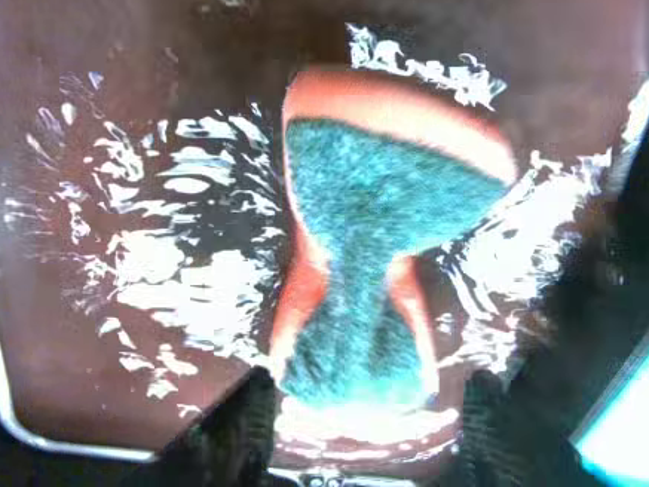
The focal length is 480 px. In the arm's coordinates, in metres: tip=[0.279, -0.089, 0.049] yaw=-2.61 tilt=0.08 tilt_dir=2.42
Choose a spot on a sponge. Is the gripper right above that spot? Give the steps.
Sponge: at (369, 235)
Going straight down, the gripper lands at: (363, 313)
Error right in the image ≈ 0.001 m
Error up in the image ≈ 0.024 m
Image right, in the arm's axes = (cos(yaw), sin(yaw)) = (cos(-2.61), sin(-2.61)) = (-0.862, -0.507)
Image up, in the arm's axes = (-sin(yaw), cos(yaw)) = (0.507, -0.862)
Move = error right · image right + error up · image up = 0.001 · (-0.862, -0.507) + 0.024 · (0.507, -0.862) = (0.011, -0.021) m
New position = tip + move = (0.279, -0.089) + (0.011, -0.021) = (0.290, -0.110) m
Length of the move = √(0.011² + (-0.021)²) = 0.024 m
Lined up (within 0.02 m)? 0.024 ≥ 0.02, so no
